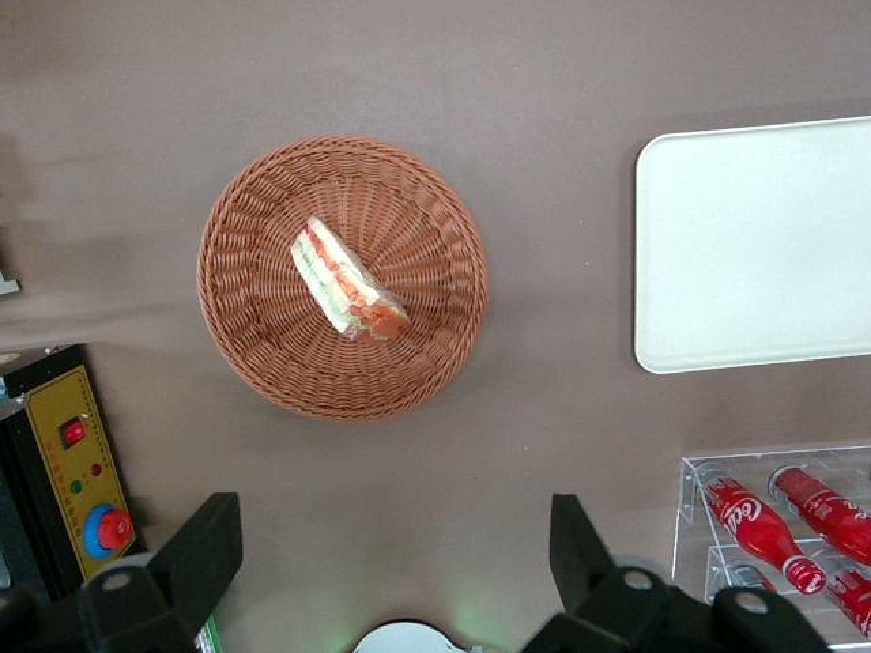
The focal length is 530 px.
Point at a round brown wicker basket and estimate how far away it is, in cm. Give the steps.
Location: (385, 203)
Endpoints: (198, 278), (486, 278)
Size in pixels = 486 - 198 = 288 px
True size ≈ 28.9 cm
Distance from the camera = focal length · true size / size in pixels = 530 · 28.9 / 288 = 53.2 cm
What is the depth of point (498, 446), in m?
0.645
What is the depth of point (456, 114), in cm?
54.6
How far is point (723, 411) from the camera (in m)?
0.640
